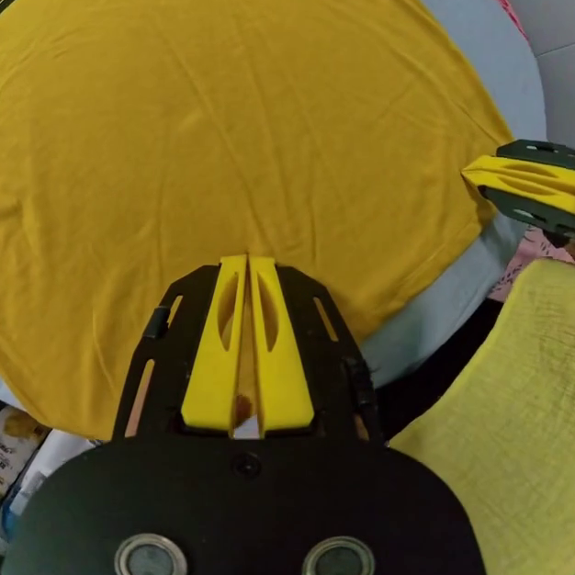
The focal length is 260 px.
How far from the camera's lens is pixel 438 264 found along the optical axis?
267mm

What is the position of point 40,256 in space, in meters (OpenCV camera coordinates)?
(-0.204, -0.022, 0.151)

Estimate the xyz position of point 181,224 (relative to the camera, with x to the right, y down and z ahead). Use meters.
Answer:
(-0.081, -0.048, 0.184)

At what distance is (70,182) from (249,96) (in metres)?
0.16

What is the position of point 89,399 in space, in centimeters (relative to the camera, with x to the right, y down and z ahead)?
(-18.3, 11.3, 18.8)

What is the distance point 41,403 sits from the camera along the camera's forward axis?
0.571 ft

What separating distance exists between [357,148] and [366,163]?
0.02 m

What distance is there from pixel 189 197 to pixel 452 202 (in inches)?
10.93

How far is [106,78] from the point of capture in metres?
0.13

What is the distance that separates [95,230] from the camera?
16.3cm

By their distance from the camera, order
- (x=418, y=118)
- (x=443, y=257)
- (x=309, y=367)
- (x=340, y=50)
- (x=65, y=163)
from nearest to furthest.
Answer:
(x=309, y=367)
(x=65, y=163)
(x=340, y=50)
(x=418, y=118)
(x=443, y=257)

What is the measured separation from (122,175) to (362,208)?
0.21m

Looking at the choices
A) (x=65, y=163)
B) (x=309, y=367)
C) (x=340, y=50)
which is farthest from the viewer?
(x=340, y=50)

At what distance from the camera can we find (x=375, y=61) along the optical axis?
0.640ft

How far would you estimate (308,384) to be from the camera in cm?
7.4

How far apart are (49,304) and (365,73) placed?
36.7 cm

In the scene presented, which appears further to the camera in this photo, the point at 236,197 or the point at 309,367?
the point at 236,197

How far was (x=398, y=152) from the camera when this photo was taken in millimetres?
225

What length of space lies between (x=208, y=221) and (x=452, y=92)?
32.7 cm

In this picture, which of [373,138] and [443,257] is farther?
[443,257]

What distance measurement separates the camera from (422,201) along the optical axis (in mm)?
245

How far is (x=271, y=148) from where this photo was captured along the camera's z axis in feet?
0.62

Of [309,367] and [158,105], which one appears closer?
[309,367]
